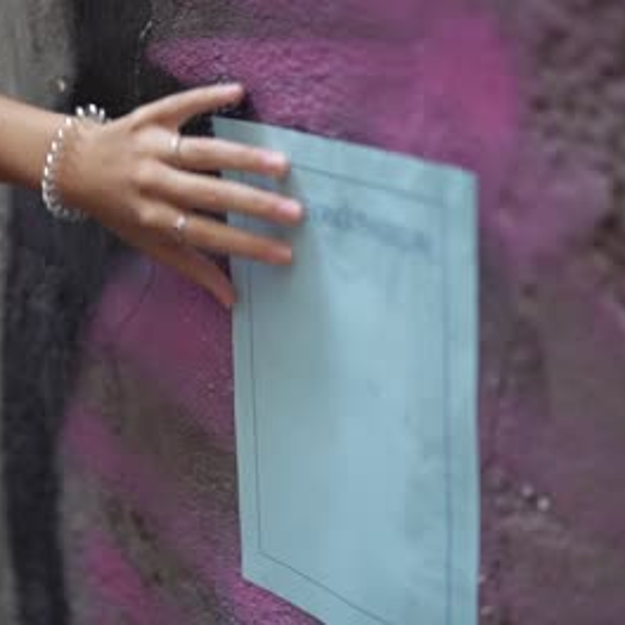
<question>between the surface at [3, 538] and the silver bracelet @ [58, 157] which is further from camera
Tell me briefly.</question>
<answer>The surface at [3, 538] is the farther one.</answer>
<question>Does the surface at [472, 334] sit beyond the 86 in mark from the camera? Return a boolean.</question>
<answer>false</answer>
<question>the depth at the surface at [304, 233]? No need to be exact. Tell me briefly.</question>
<answer>It's roughly 47 in from the lens.</answer>
<question>What's the camera's distance to the surface at [479, 427]? No need to be exact. Tell me briefly.</question>
<answer>Close to 44 in.</answer>
